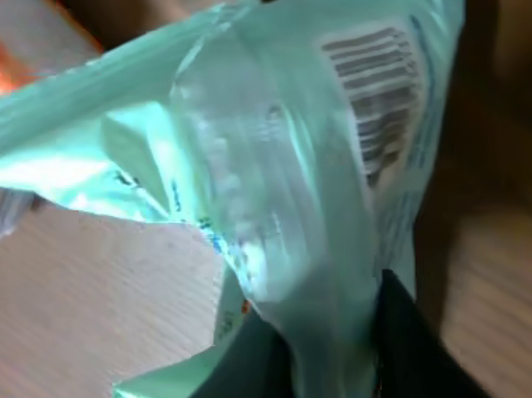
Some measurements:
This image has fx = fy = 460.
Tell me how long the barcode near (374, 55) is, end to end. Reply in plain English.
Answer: The true length of the barcode near (374, 55), not its pixel size, is 0.020 meters.
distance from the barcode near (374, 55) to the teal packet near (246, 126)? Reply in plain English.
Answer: The estimated distance from the teal packet near (246, 126) to the barcode near (374, 55) is 0.022 meters.
